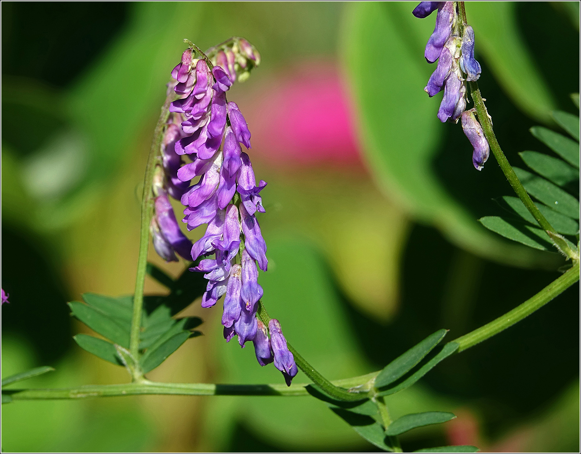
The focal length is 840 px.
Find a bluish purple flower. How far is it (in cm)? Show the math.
Location: (254, 238)
Edges: (241, 204), (265, 271)
Apparent size = √((265 - 241)² + (271 - 204)²) = 71 px
True size ≈ 1.1 cm
Distance = focal length · true size / apparent size = 840 · 1.1 / 71 = 13.0 cm
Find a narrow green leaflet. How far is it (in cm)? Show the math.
Location: (421, 369)
Edges: (379, 395), (457, 344)
Apparent size = √((457 - 379)² + (395 - 344)²) = 93 px
True size ≈ 1.6 cm
Distance = focal length · true size / apparent size = 840 · 1.6 / 93 = 14.5 cm
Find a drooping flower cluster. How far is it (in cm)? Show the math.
Location: (219, 193)
Edges: (191, 49), (259, 363)
Apparent size = √((259 - 191)² + (363 - 49)²) = 321 px
True size ≈ 5.0 cm
Distance = focal length · true size / apparent size = 840 · 5.0 / 321 = 13.1 cm
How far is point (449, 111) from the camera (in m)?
0.129
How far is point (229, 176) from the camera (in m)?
0.130
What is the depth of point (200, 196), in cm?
13.2
